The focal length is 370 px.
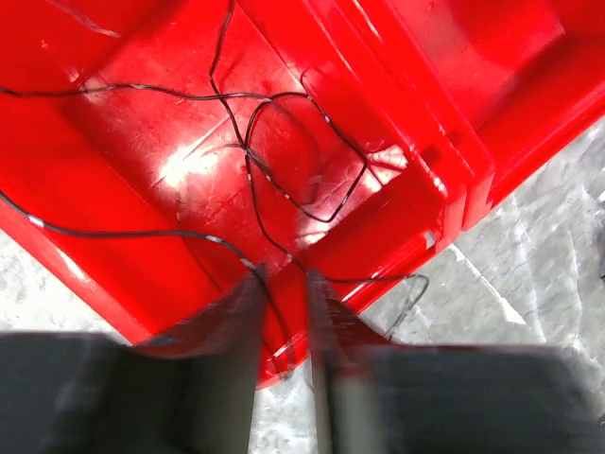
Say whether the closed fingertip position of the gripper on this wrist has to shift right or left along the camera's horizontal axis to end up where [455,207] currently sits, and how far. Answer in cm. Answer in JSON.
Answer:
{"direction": "right", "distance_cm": 6.0}

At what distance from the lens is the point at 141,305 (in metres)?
0.126

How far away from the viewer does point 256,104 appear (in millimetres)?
182

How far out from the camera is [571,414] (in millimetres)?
31

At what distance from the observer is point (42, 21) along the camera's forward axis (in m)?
0.136

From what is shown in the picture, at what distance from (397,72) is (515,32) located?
120 mm

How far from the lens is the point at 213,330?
82mm

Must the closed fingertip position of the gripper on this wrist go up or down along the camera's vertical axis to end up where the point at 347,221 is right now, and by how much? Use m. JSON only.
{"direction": "up", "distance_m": 0.022}

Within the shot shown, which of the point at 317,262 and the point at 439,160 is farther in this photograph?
the point at 317,262

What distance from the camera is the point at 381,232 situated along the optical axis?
176mm

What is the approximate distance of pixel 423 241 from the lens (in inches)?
6.25

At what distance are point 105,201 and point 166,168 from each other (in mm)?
39

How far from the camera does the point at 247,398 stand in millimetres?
87

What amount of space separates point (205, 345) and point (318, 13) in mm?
94

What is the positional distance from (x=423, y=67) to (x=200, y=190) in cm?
12.1

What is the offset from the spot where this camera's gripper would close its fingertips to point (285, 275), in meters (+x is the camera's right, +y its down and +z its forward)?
(-0.003, 0.008, 0.054)

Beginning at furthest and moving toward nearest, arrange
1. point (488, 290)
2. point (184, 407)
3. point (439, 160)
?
point (488, 290), point (439, 160), point (184, 407)

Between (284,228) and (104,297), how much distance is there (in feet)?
0.325

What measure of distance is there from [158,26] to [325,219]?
0.401ft

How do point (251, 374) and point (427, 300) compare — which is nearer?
point (251, 374)

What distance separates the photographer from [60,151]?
0.149 m

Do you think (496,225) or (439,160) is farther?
(496,225)

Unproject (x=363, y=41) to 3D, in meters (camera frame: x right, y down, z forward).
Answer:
(0.018, -0.055, 0.108)

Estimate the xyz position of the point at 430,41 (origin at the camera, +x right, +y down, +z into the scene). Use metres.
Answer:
(0.064, -0.093, 0.182)

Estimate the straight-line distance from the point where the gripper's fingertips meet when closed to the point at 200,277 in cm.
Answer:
5.4

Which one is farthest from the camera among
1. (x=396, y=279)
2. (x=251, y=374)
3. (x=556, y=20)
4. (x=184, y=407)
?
(x=556, y=20)

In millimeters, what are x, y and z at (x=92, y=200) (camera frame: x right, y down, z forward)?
(-82, -12, 144)
